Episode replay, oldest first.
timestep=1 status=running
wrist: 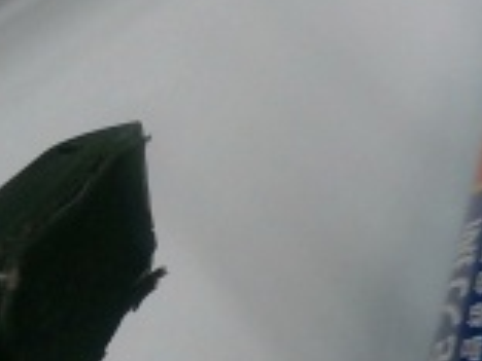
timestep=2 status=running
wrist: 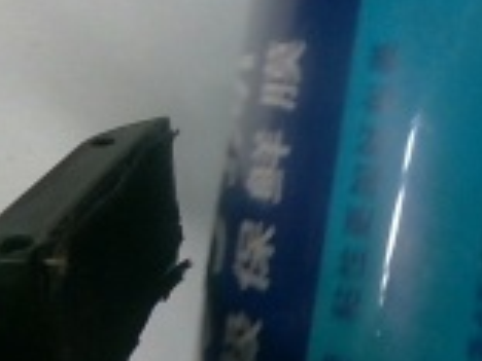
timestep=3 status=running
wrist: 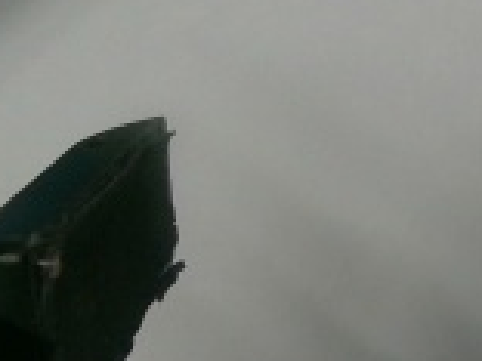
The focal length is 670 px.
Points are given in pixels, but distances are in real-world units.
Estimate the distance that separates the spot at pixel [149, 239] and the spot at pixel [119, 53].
15.7 centimeters.

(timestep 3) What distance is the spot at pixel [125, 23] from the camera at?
24.1 centimeters.

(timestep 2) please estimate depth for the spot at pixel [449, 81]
5.4 centimeters.

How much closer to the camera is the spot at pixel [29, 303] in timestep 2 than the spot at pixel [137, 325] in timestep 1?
16.7 centimeters.

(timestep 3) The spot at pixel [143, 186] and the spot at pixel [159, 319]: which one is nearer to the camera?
The spot at pixel [143, 186].

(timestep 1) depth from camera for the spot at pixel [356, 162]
24.8 centimeters.

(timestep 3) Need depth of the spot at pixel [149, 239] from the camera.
8.8 centimeters.

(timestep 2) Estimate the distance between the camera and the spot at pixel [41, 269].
6.8 centimeters.

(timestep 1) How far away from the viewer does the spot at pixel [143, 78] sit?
27.8 centimeters.

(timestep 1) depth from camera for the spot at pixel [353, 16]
27.7 centimeters.

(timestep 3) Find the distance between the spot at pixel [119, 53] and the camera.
23.4 centimeters.

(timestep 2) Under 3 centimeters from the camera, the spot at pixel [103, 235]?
No.

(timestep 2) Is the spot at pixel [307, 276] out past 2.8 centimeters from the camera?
Yes.

